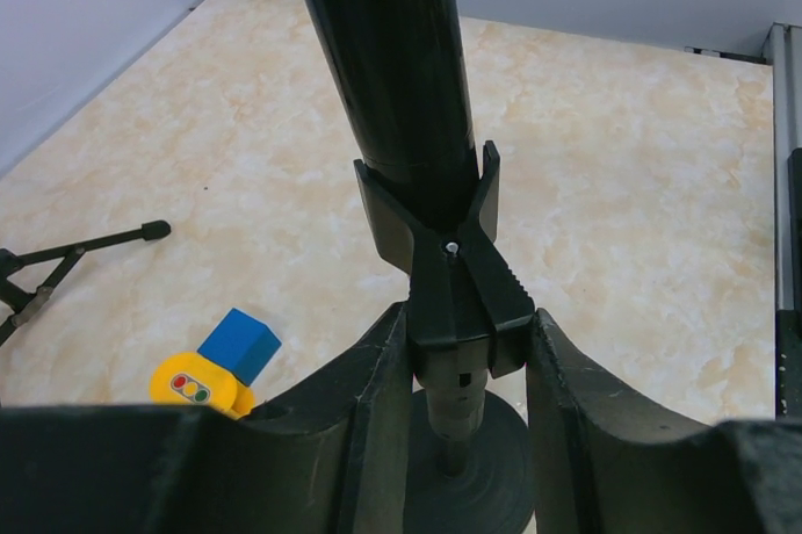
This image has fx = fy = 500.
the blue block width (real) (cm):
4.2
